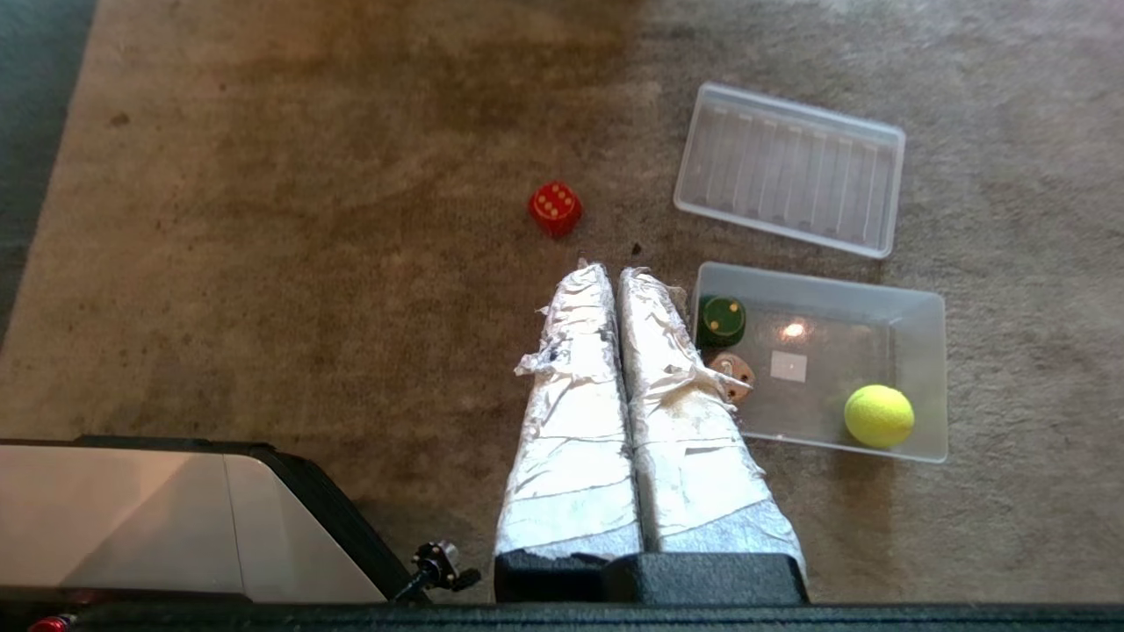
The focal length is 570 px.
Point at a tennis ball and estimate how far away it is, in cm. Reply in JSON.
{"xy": [879, 414], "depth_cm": 59.3}
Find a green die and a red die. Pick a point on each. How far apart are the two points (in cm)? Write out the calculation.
Green die: pixel (722, 319), depth ≈ 61.7 cm
Red die: pixel (556, 207), depth ≈ 66.3 cm
Difference in the image plane ≈ 22.4 cm
Depth difference = 66.3 − 61.7 = 4.6 cm
Total distance = √(difference in the image plane² + depth difference²) = √(22.4² + 4.6²) = 22.9 cm
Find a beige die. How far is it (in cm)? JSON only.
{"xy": [736, 370], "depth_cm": 60.8}
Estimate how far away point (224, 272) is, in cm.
69.3
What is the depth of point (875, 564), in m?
0.610
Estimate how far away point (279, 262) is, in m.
0.696
